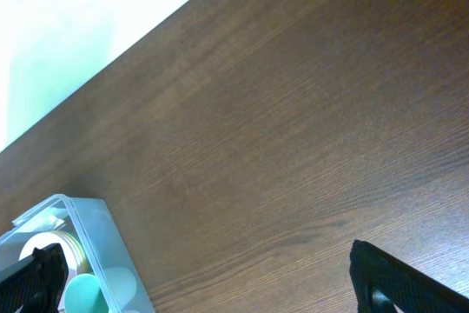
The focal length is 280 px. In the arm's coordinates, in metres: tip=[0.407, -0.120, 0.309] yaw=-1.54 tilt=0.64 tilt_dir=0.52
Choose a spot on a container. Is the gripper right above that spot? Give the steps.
Container: at (75, 216)
Where the gripper would land: (278, 208)
Error right in the picture ~ -0.269 m
Error up in the picture ~ -0.012 m
Picture right, in the arm's axes = (cos(yaw), sin(yaw)) = (cos(-1.54), sin(-1.54)) = (0.031, -1.000)
Picture up, in the arm's axes = (-sin(yaw), cos(yaw)) = (1.000, 0.031)
Move = error right * picture right + error up * picture up = -0.269 * (0.031, -1.000) + (-0.012) * (1.000, 0.031) = (-0.020, 0.269) m
New position = tip + move = (0.407, -0.120) + (-0.020, 0.269) = (0.387, 0.149) m
Distance to move = sqrt((-0.020)**2 + 0.269**2) = 0.270 m
Lined up (within 0.02 m)? 0.270 >= 0.02, so no
